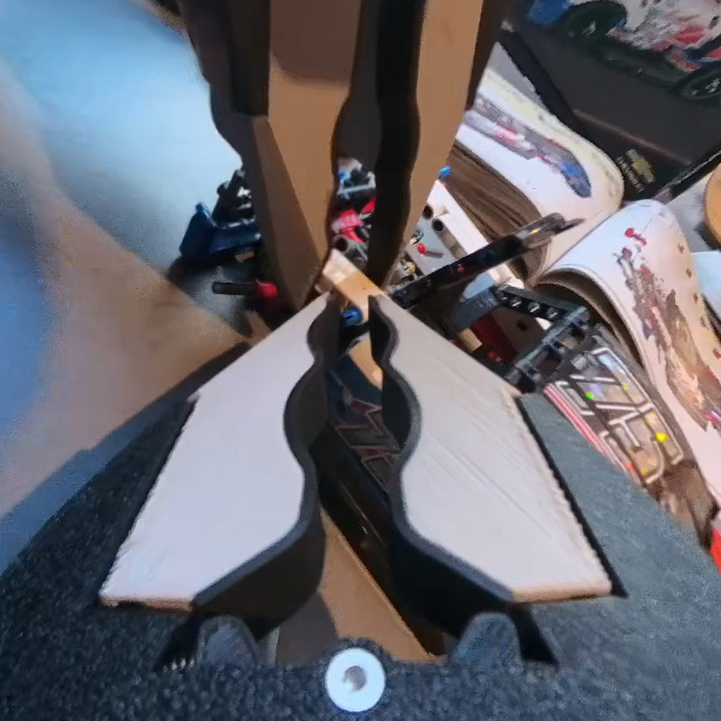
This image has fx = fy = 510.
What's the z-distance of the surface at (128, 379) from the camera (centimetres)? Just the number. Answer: 16.2
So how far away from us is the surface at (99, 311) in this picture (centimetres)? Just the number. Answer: 16.8
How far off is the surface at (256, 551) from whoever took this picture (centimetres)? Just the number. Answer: 6.8
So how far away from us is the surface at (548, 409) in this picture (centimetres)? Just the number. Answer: 9.4
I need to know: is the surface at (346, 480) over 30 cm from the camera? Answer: Nope.
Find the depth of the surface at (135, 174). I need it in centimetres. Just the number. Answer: 20.3
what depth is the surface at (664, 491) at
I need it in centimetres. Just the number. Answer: 17.1
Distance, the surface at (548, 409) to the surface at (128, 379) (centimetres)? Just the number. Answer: 12.8
